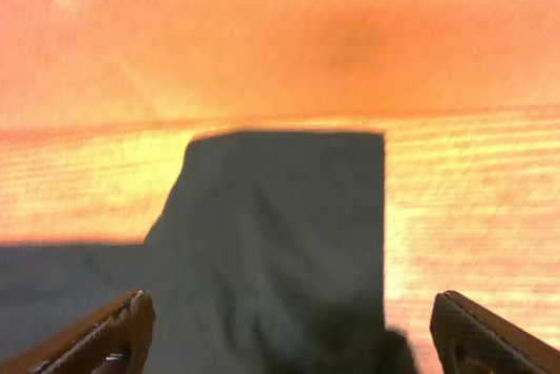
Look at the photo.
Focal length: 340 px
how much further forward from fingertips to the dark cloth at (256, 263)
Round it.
12 cm more.

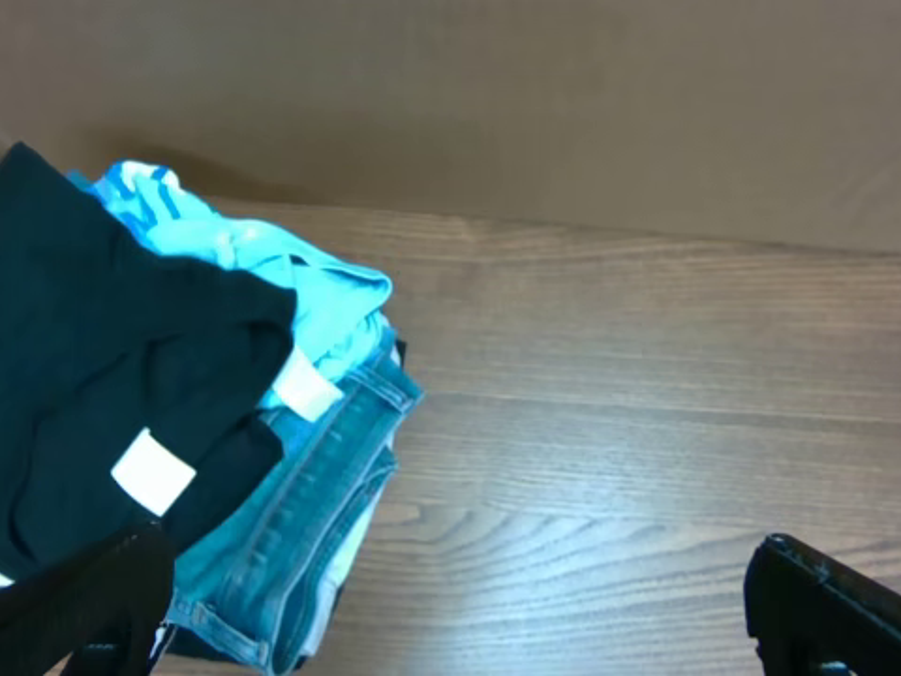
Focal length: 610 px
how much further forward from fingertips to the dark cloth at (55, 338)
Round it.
21 cm more.

